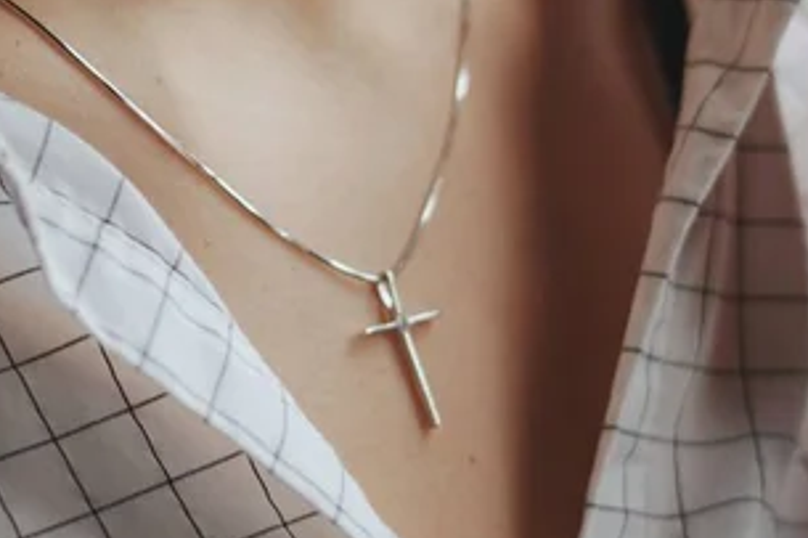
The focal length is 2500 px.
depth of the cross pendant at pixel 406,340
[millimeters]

384 mm.

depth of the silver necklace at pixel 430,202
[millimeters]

401 mm.

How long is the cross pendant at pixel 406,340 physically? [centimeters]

2.5 cm.

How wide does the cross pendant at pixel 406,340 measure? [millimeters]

11 mm.

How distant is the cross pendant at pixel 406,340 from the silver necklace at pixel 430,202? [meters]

0.029 m.

